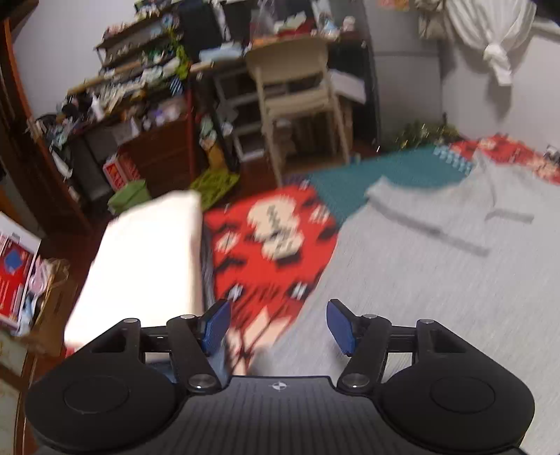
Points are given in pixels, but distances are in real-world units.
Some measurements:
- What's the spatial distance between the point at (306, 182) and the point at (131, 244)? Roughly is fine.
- Approximately 28 cm
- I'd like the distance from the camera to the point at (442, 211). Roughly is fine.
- Approximately 28 cm
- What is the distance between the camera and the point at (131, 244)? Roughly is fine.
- Approximately 26 cm
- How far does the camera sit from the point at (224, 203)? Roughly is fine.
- Approximately 142 cm
